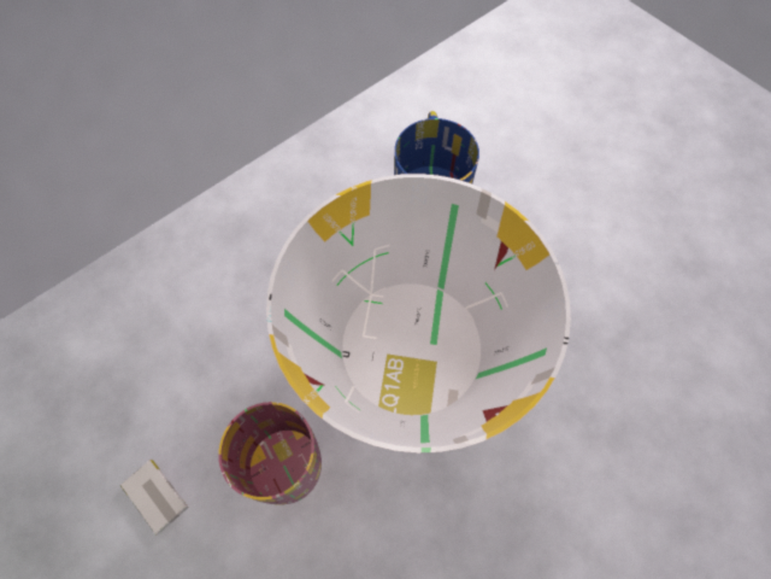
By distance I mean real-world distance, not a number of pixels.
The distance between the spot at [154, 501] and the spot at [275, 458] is 11 centimetres.
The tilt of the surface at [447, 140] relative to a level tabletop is 89 degrees.
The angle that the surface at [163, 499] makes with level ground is 0 degrees.
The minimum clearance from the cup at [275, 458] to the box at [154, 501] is 6 centimetres.
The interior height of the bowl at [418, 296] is 12 centimetres.
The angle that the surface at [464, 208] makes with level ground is 70 degrees.
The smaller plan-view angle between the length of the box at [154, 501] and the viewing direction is 44 degrees.
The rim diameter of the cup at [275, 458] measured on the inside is 7 centimetres.
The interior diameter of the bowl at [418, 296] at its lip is 24 centimetres.
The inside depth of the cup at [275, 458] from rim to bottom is 9 centimetres.
